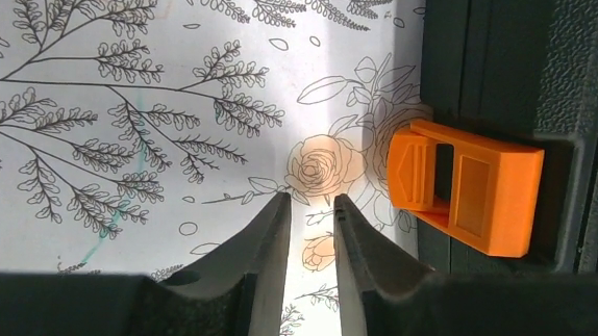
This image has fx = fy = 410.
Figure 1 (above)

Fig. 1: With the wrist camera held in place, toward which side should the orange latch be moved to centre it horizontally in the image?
left
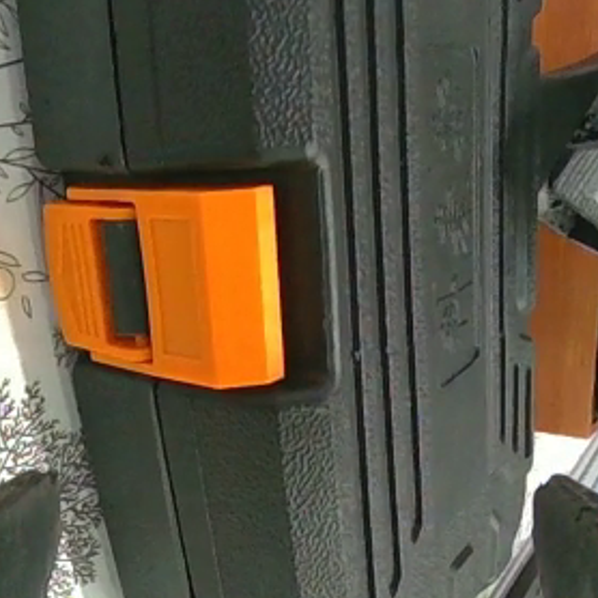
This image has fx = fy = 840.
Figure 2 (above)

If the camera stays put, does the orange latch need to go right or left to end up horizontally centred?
right
